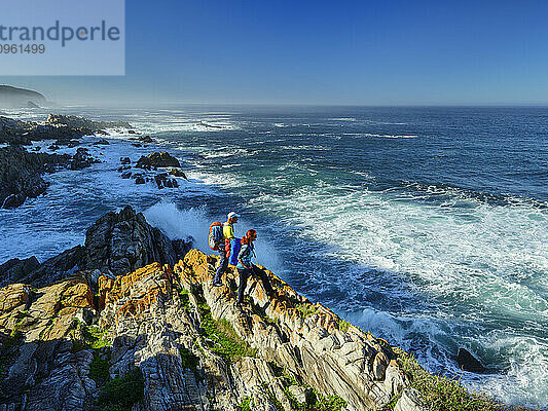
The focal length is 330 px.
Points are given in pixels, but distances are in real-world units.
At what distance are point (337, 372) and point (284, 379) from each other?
1168mm

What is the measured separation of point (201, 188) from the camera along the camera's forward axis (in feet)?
121

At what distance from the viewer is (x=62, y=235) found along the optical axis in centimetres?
2347

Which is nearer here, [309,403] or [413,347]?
[309,403]

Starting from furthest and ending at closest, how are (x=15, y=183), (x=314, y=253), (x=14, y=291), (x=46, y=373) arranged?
(x=15, y=183) → (x=314, y=253) → (x=14, y=291) → (x=46, y=373)

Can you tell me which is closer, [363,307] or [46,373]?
[46,373]

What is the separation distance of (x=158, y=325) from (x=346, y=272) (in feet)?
38.0

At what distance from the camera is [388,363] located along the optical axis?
683 centimetres

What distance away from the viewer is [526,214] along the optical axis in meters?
25.5

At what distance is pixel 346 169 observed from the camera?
45173mm

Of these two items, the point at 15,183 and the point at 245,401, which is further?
the point at 15,183

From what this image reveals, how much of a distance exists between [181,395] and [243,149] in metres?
59.5

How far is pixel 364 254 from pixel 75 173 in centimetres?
3841

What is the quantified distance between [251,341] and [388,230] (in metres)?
17.2

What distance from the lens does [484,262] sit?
18.1m

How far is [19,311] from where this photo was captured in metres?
10.0

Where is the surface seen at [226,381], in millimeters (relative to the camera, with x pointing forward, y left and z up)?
(7102, 1003, -3754)

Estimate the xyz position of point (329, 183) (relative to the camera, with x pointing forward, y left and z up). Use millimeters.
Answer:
(37787, -6339, 2522)

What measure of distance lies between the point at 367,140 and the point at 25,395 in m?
74.9

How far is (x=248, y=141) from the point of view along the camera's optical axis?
7647 cm

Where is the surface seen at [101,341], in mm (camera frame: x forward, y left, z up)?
(8644, 4448, -3511)

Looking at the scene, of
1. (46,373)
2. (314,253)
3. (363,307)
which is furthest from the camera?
(314,253)

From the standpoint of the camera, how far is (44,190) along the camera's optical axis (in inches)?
1325
